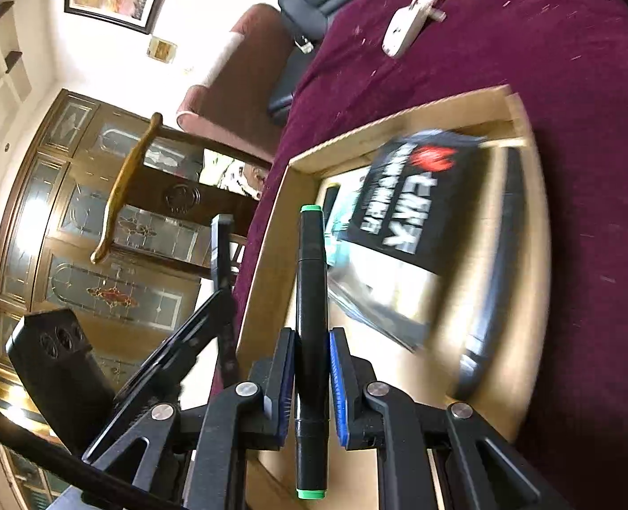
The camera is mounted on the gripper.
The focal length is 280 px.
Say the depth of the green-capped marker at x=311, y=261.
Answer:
approximately 13.2 cm
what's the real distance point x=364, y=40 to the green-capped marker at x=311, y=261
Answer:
approximately 32.6 cm
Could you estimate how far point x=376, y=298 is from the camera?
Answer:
approximately 12.8 cm
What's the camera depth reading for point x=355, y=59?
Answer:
approximately 27.8 cm
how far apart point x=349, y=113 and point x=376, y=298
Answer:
approximately 20.9 cm
